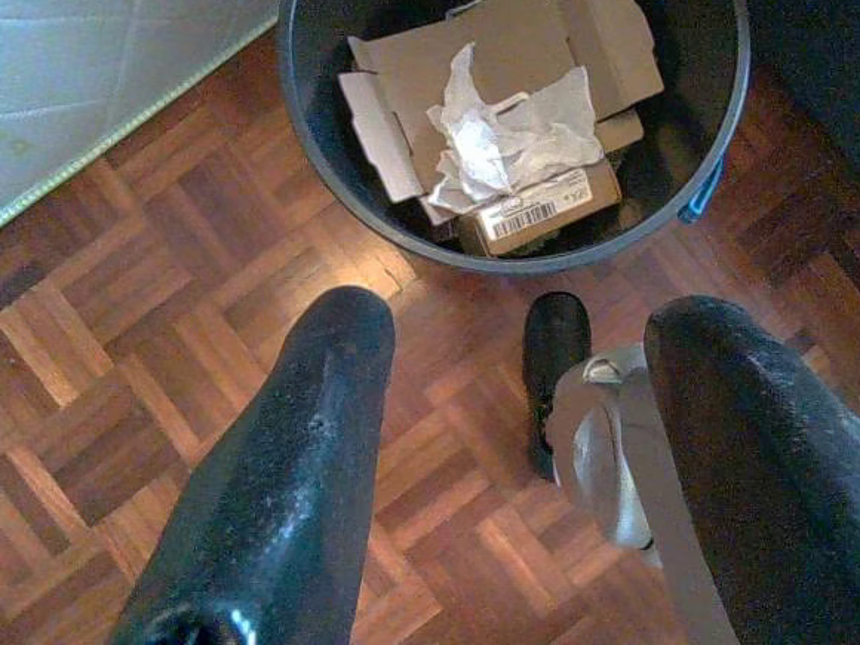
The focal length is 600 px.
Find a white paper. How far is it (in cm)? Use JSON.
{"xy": [525, 140], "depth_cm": 50.6}
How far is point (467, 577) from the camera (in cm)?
63.6
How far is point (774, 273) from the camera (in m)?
0.658
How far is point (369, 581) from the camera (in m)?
0.635
